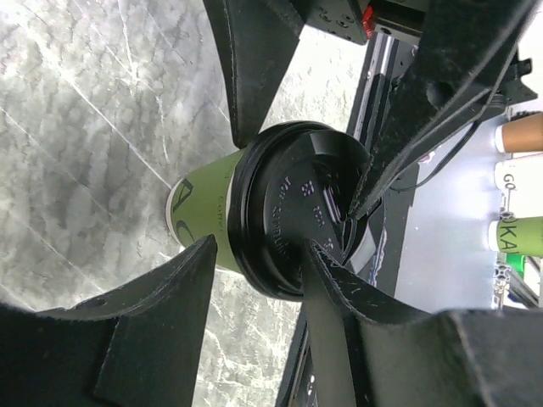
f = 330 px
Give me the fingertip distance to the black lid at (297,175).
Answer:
Approximately 3.6 cm.
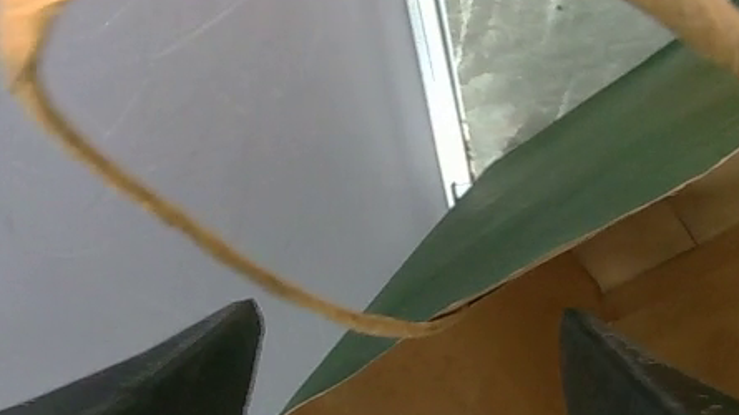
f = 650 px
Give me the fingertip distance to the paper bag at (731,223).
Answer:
Approximately 29.0 cm.
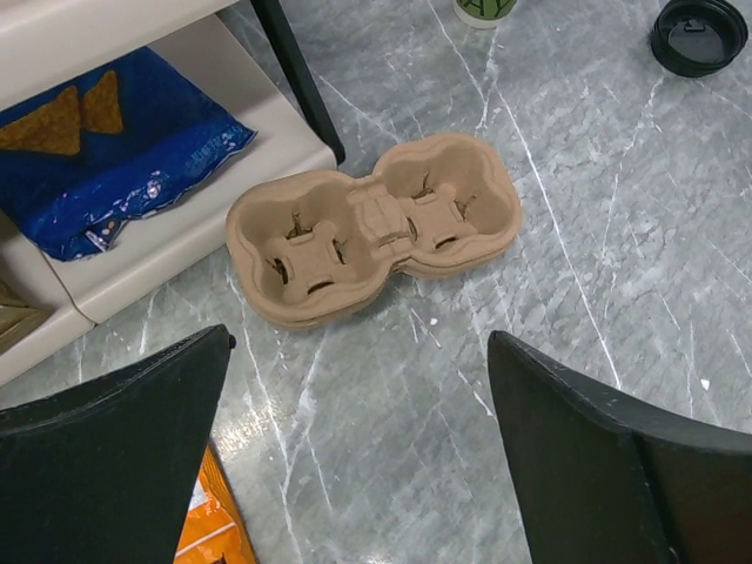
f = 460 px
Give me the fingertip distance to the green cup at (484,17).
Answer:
Approximately 44.9 cm.
